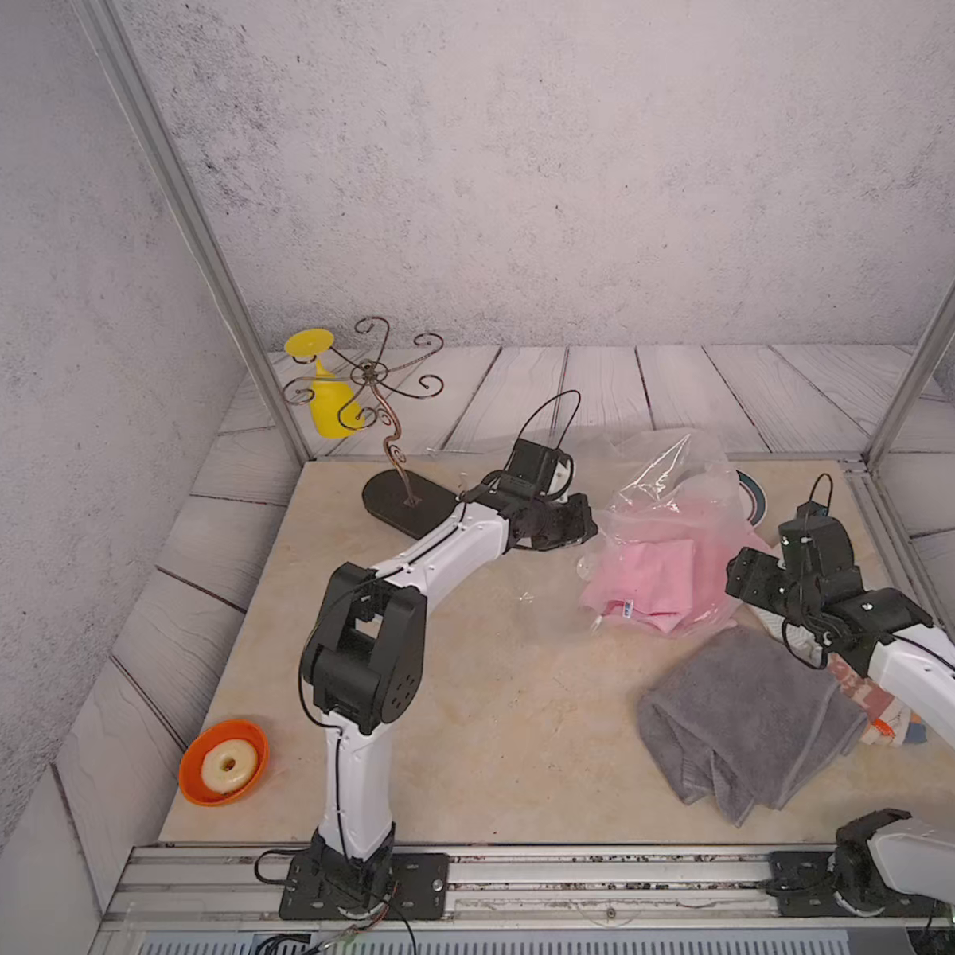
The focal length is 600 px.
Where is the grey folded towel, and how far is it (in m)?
(743, 723), 0.834 m
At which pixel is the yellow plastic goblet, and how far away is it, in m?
(333, 401), 0.981 m
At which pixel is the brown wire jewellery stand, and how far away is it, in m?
(371, 372), 0.920 m
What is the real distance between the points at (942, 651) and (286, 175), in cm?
99.9
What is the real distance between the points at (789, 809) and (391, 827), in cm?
51.4
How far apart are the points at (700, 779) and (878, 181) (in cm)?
88.5
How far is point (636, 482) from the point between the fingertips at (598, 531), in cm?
10.8
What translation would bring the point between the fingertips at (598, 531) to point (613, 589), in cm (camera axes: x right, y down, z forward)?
2.9, 10.1, 6.6
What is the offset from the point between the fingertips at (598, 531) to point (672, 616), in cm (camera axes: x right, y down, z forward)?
10.8, 12.6, -4.3
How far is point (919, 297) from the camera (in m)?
1.00
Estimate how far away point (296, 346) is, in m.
0.94
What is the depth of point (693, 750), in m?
0.82
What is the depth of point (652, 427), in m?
1.22
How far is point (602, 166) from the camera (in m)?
0.86
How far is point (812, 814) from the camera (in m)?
0.81
